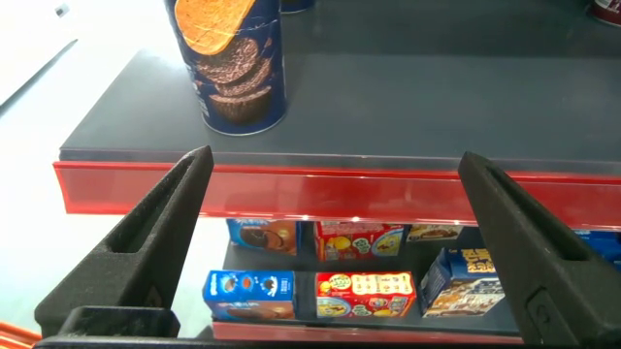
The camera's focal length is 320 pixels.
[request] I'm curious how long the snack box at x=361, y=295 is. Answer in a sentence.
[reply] The estimate for the length of the snack box at x=361, y=295 is 14.4 cm.
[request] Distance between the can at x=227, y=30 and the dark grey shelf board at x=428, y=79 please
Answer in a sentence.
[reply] The can at x=227, y=30 and the dark grey shelf board at x=428, y=79 sit about 17.6 cm from each other.
